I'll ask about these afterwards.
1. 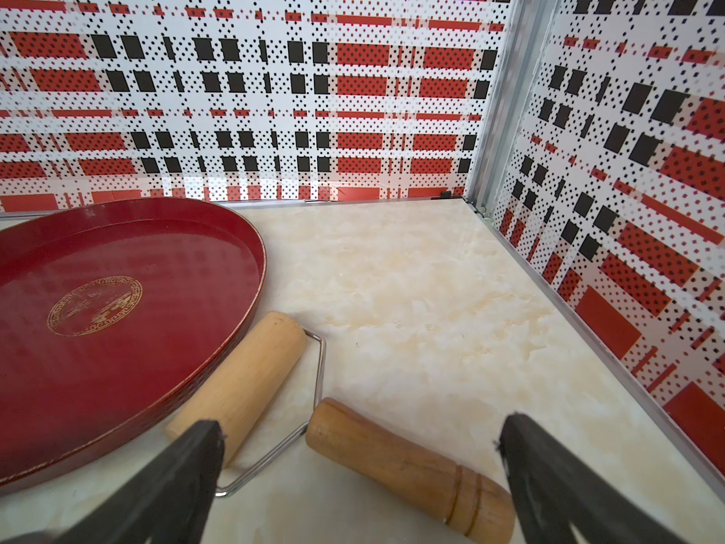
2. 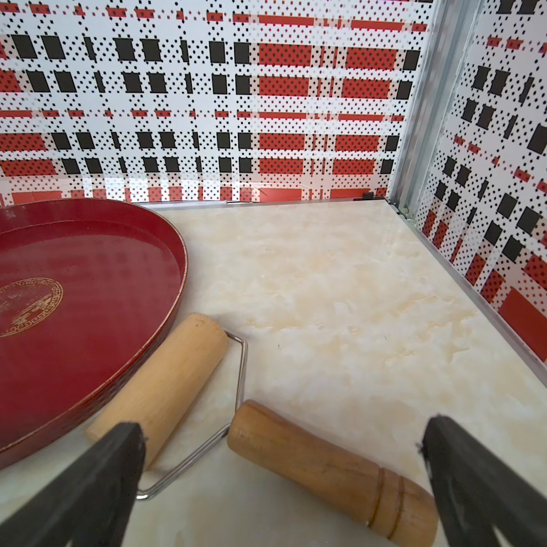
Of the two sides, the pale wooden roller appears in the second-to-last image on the left.
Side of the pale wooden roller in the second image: left.
